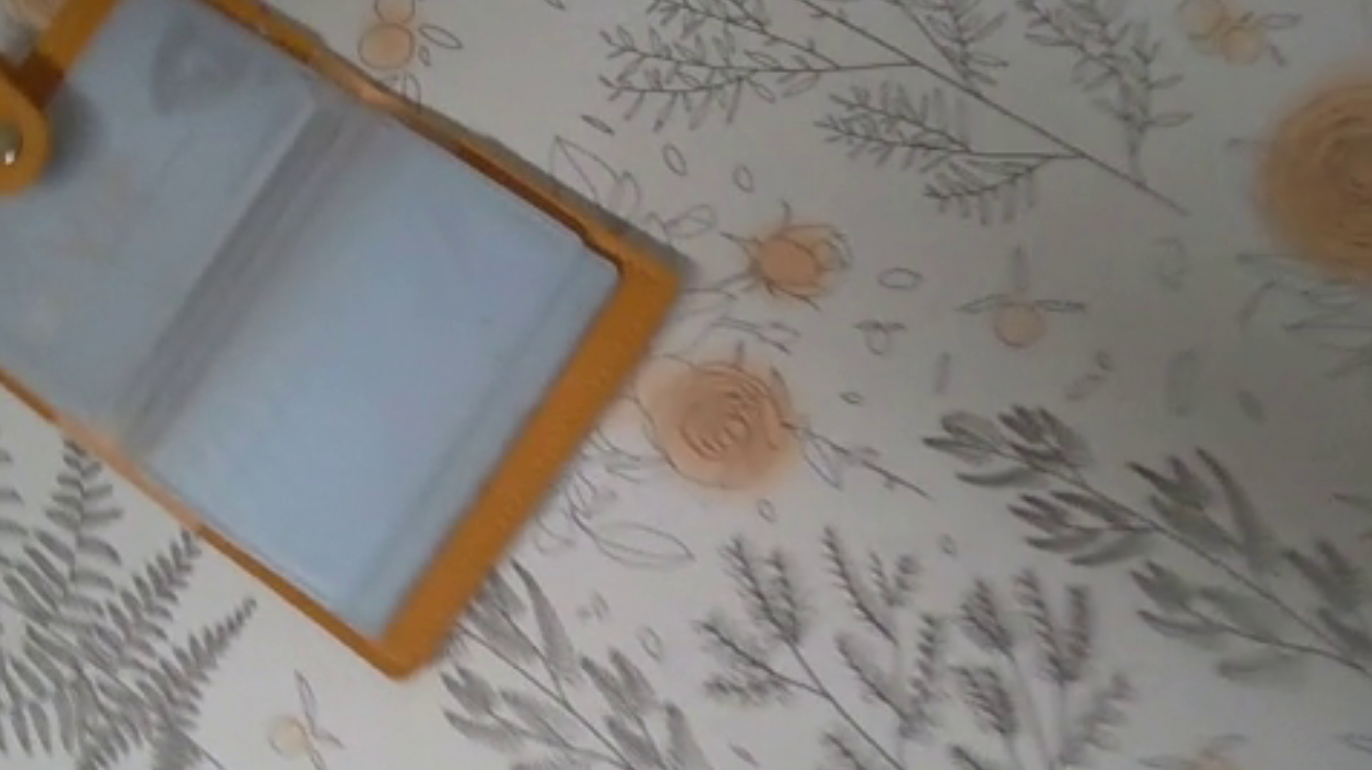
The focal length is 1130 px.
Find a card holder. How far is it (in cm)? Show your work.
Pixel: (304, 307)
Opposite edges: (118, 465), (379, 88)
Apparent size = √((379 − 118)² + (465 − 88)²) = 459 px
Real size ≈ 10.2 cm
Distance from the camera = focal length × real size / apparent size = 1130 × 10.2 / 459 = 25.1 cm
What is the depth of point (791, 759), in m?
0.232
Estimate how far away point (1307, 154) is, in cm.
23.2
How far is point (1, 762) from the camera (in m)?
0.252
